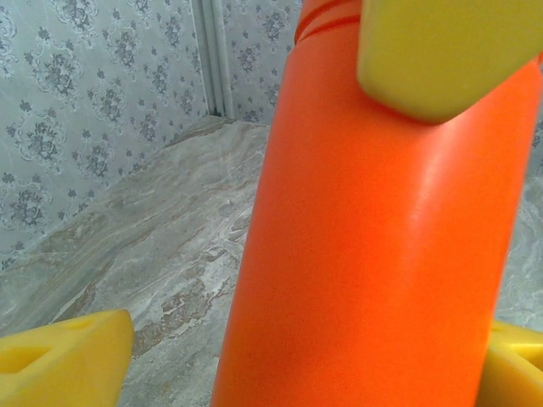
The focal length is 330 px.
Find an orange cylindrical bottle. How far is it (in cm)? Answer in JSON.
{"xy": [377, 239], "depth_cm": 5.1}
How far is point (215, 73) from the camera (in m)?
0.69
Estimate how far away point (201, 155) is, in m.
0.57
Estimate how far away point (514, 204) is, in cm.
5.8
